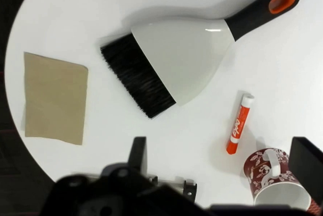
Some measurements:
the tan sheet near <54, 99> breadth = 10.8 cm
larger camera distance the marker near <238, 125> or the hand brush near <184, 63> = The marker
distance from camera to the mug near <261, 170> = 45.5 cm
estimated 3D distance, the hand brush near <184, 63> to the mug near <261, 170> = 22.8 cm
